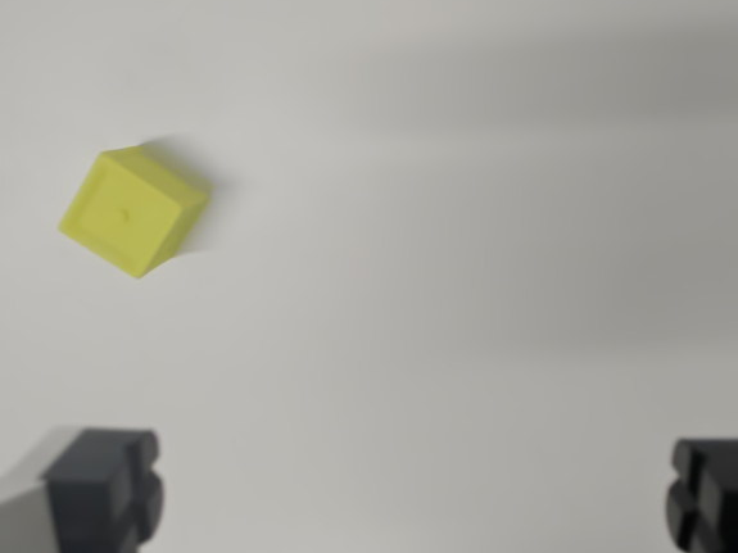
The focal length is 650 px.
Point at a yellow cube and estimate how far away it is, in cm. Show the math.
Position in the image: (134, 212)
Edge pixels: (87, 174), (188, 237)
Span in pixels = √((188 − 87)² + (237 − 174)²) = 119 px
Actual span ≈ 7.3 cm
Depth = focal length × actual span ÷ span in pixels = 650 × 7.3 ÷ 119 = 39.9 cm
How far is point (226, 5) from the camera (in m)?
0.401
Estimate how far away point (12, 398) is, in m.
0.466
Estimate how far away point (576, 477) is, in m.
0.489
